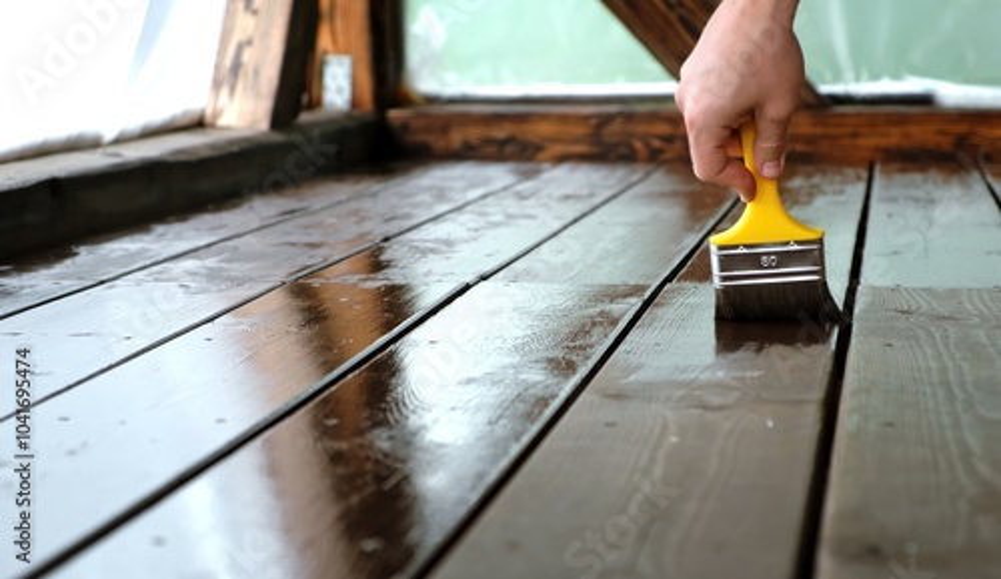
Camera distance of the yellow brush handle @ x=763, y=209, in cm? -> 174.5
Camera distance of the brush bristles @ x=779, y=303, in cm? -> 176.7
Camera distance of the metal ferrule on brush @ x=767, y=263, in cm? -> 175.2
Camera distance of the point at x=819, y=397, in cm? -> 155.6
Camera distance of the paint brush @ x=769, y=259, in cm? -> 175.0
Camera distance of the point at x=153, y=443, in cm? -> 148.5
